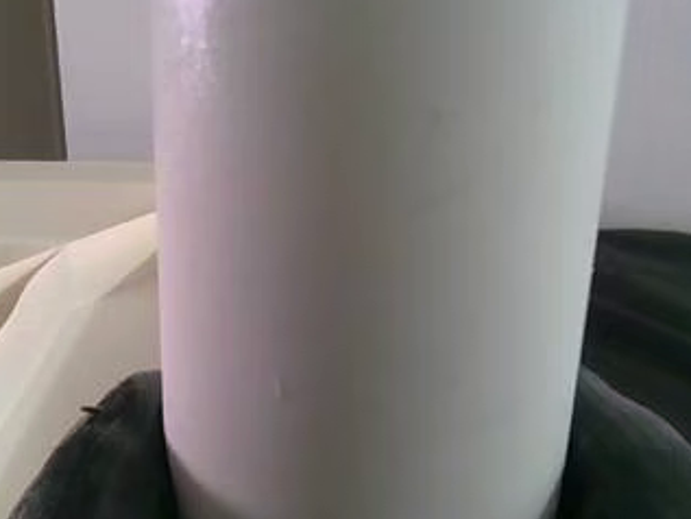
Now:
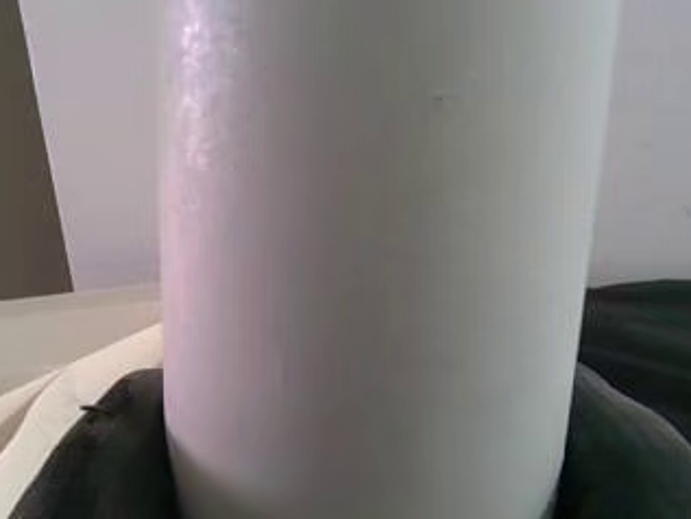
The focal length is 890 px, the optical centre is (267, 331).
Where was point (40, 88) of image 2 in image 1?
out of view
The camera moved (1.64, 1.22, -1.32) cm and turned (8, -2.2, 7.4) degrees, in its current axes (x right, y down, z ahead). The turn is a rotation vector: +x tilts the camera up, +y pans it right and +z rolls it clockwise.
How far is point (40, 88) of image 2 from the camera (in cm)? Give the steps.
Match in image 1: out of view, so can't triangulate
Depth ≈ 65.1 cm
